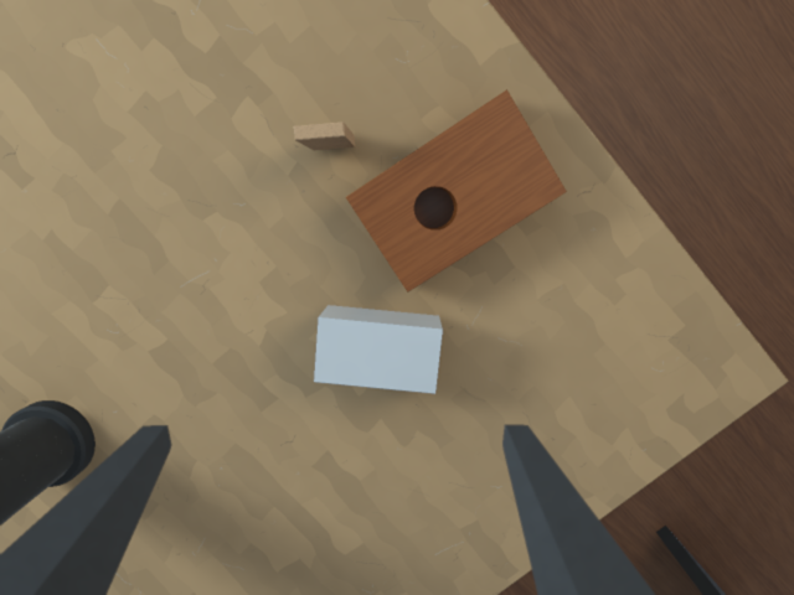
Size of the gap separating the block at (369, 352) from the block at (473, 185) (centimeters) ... 2.8
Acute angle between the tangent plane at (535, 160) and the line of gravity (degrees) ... 90
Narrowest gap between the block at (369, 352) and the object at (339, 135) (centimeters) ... 15.1
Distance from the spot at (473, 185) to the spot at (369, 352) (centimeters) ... 17.6
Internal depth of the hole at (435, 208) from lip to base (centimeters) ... 3.5
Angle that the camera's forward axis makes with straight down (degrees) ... 10
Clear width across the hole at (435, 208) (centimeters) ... 3.8
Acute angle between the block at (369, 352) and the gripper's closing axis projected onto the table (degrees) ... 5
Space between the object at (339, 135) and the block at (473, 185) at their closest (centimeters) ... 3.7
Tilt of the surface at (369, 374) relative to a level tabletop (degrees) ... 0
